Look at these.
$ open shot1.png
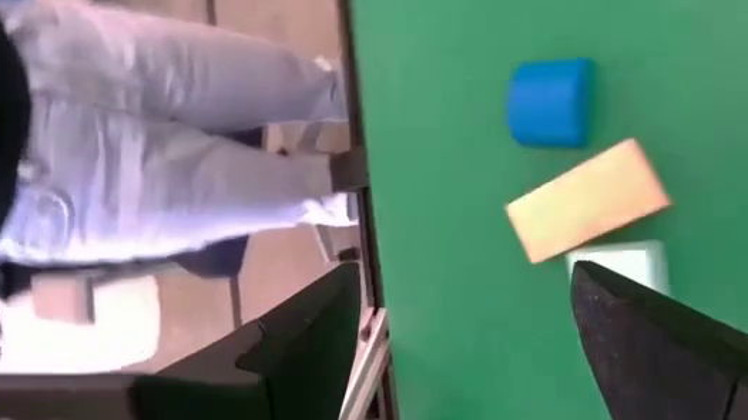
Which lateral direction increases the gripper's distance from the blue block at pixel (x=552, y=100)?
left
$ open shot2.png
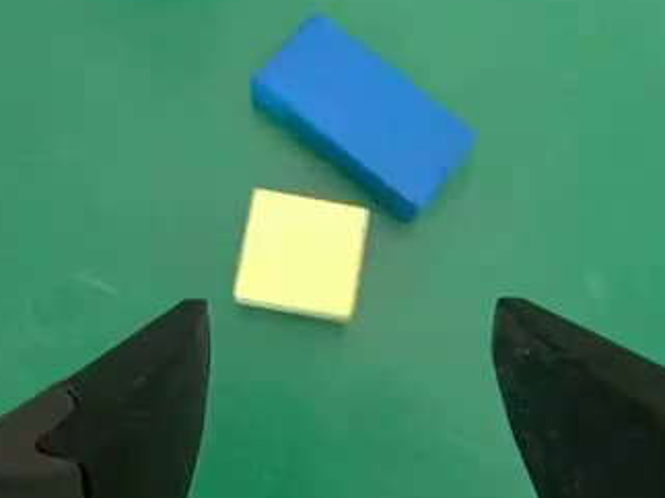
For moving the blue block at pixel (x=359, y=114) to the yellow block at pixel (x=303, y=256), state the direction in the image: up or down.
down
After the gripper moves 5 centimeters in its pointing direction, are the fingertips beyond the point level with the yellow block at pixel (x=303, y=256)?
no
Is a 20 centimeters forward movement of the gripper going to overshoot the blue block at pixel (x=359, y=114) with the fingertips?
yes
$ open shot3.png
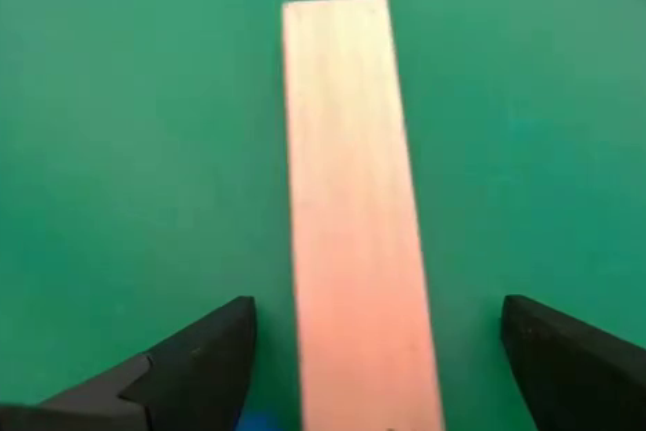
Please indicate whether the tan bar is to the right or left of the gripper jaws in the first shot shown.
right
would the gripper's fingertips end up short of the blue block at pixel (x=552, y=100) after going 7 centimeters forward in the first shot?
yes
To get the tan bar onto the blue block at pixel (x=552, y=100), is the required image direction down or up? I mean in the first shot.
up
